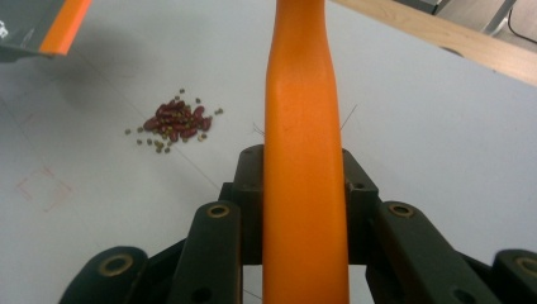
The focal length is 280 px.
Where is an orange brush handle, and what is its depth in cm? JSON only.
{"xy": [304, 218], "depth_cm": 7.2}
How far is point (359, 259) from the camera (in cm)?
7.9
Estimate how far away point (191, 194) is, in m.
0.222
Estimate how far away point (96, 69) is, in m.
0.313
